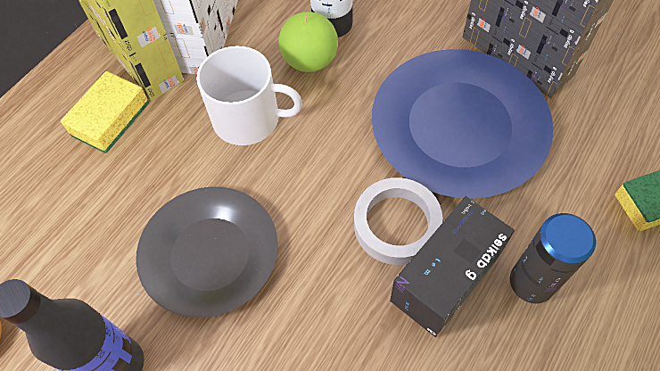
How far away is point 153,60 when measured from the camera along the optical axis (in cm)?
77.5

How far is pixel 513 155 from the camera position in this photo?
2.480 feet

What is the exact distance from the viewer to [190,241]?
0.717 metres

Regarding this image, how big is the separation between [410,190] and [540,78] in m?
0.252

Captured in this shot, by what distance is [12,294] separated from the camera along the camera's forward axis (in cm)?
45.2

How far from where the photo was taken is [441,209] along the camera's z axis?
0.732 meters

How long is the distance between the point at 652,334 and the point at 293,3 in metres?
0.659

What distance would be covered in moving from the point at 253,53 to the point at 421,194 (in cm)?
27.4

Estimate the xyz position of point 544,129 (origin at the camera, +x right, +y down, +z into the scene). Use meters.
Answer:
(0.280, -0.073, 0.768)

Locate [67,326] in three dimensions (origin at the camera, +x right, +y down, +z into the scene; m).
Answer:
(-0.221, 0.119, 0.503)

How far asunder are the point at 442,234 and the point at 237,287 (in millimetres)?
241

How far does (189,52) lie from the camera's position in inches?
31.67

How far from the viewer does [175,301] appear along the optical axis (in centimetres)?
67.0

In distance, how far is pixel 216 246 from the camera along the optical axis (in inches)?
28.07

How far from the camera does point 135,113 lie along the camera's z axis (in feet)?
2.638

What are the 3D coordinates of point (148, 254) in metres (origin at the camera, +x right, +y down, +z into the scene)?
(-0.213, 0.081, 0.699)

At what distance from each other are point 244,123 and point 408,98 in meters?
0.227

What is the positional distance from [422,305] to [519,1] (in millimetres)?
403
